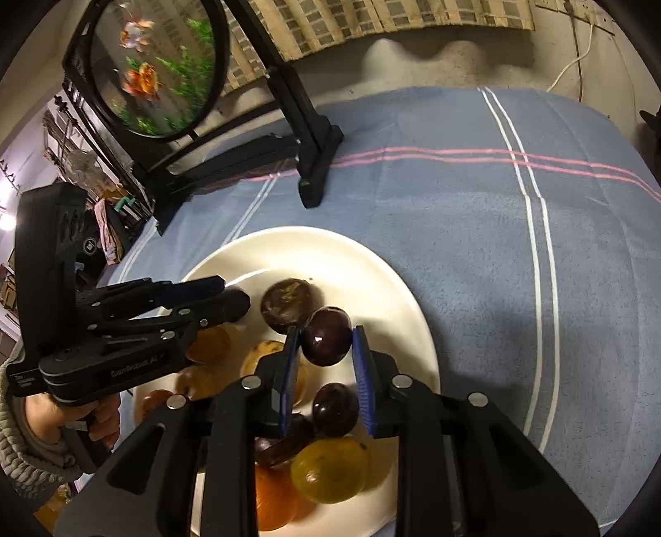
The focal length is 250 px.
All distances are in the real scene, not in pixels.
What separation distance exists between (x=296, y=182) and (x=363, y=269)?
19.6 centimetres

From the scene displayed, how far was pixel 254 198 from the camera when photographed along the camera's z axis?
0.328 meters

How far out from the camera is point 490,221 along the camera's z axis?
15.4 cm

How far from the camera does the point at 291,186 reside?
30.8 centimetres

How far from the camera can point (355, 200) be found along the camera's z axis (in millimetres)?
234

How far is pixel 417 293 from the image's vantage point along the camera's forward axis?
15.7 centimetres

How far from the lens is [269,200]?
31.0 cm

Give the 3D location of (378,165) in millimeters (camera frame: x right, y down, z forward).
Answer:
(53, -108, 244)

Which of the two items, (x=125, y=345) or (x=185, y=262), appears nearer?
(x=125, y=345)

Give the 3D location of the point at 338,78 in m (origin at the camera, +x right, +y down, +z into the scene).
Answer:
(0.041, -0.683, 0.720)

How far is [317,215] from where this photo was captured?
0.829ft

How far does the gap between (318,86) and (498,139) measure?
82.9 centimetres

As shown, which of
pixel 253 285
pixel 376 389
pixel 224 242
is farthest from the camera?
pixel 224 242

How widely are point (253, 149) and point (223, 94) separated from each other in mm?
923

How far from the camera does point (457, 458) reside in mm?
54

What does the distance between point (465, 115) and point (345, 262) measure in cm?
23.9

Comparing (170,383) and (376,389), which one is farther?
(170,383)
